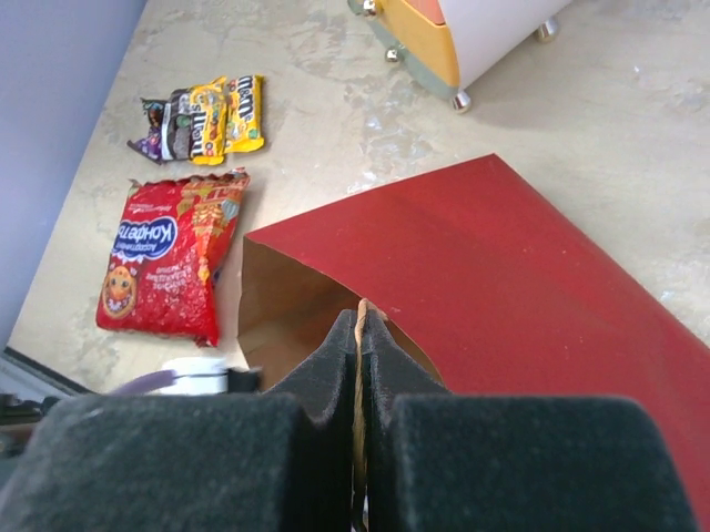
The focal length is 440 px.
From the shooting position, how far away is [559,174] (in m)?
0.466

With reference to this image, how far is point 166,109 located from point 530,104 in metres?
0.520

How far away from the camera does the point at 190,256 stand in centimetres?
54.0

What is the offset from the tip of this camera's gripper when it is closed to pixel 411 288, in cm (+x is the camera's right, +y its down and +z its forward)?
(2.4, -0.8, 5.2)

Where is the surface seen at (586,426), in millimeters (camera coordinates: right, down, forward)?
(17, 12, 33)

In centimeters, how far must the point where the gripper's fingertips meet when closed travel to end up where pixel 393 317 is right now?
3.8

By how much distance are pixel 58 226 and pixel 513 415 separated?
2.928 feet

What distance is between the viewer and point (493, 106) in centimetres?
50.9

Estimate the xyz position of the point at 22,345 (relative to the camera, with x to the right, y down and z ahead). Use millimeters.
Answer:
(-558, 121, 706)

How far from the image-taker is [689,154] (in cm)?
42.6

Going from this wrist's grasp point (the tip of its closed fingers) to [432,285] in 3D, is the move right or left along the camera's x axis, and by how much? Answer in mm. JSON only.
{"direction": "right", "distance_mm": 34}

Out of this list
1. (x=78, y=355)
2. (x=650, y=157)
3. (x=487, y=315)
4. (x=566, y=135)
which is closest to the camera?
(x=487, y=315)

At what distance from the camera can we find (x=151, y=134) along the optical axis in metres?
0.669

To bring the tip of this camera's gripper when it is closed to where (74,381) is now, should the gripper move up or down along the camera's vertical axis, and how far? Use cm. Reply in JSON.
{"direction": "down", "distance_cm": 15.0}

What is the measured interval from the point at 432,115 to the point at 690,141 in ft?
0.889

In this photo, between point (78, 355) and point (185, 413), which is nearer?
point (185, 413)

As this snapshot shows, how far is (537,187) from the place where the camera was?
0.471m

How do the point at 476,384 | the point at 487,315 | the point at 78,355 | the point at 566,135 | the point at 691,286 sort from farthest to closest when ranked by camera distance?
the point at 78,355, the point at 566,135, the point at 691,286, the point at 487,315, the point at 476,384

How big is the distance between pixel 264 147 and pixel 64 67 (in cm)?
41.9

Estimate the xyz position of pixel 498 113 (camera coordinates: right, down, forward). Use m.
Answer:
(0.159, -0.185, 0.505)

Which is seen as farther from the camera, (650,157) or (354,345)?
(650,157)

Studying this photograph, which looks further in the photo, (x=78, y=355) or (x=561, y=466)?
(x=78, y=355)

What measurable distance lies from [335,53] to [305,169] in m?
0.176

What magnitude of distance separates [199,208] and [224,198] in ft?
0.122

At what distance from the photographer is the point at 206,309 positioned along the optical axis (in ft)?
1.742

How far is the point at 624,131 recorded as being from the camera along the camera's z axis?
0.452m

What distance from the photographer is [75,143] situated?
2.519ft
